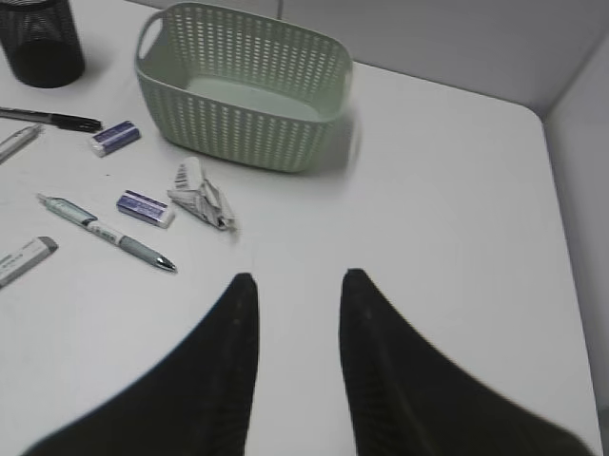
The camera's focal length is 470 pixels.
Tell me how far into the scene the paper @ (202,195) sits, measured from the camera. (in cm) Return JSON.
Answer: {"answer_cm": 43.6}
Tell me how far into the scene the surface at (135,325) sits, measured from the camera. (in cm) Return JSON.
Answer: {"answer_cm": 37.9}
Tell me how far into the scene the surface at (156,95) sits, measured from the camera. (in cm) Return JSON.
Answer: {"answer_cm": 43.9}
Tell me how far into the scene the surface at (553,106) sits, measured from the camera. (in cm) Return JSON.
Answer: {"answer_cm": 64.8}
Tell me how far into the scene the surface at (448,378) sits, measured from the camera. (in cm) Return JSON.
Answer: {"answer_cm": 7.3}
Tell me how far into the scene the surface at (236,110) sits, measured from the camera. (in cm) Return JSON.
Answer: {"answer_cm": 42.6}
